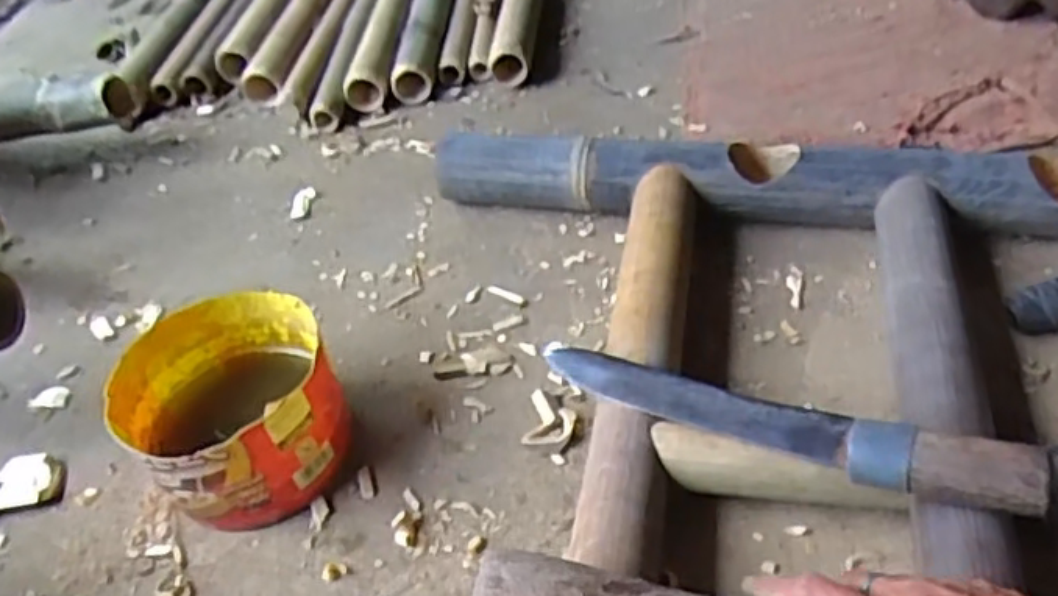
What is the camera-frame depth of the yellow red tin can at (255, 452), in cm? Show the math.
Opposite edges: (103, 413), (349, 415)
Actual size across the view ≈ 18.7 cm
Apparent size = sqrt((349 - 103)^2 + (415 - 413)^2) = 246 px
Focal length ≈ 910 px
Depth = focal length * actual size / apparent size = 910 * 18.7 / 246 = 69.2 cm
